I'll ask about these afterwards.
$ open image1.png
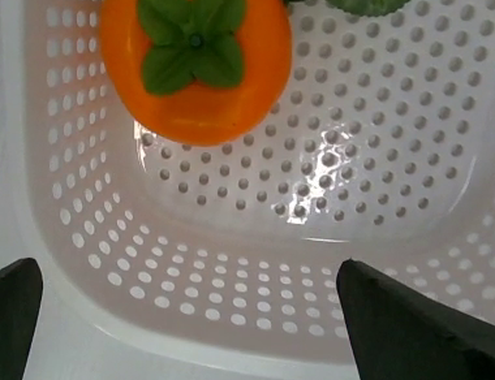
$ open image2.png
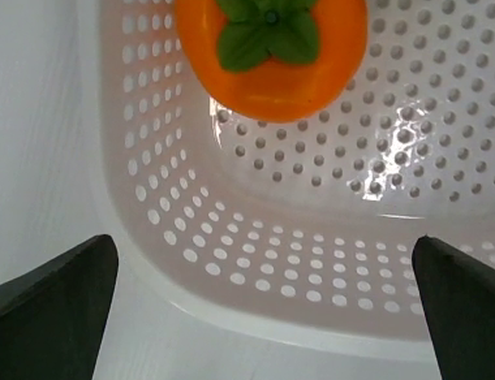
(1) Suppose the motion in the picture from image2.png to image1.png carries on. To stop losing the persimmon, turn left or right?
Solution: left
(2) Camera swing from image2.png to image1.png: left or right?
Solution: right
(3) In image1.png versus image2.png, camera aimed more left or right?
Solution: right
